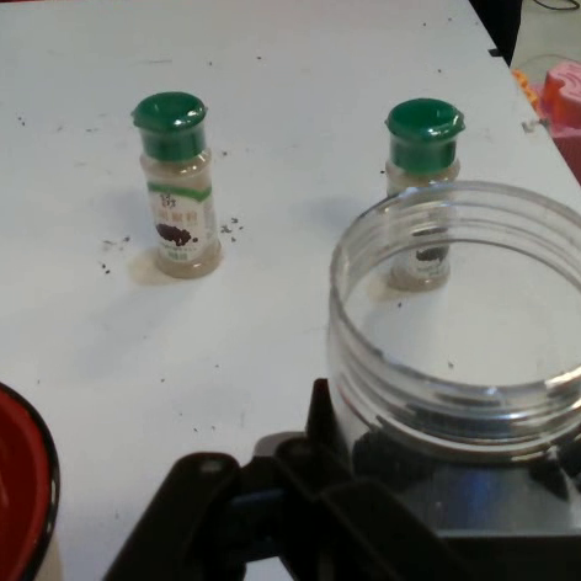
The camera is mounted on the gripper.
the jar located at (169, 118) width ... 3 centimeters
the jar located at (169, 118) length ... 11 centimeters
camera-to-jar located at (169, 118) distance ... 38 centimeters
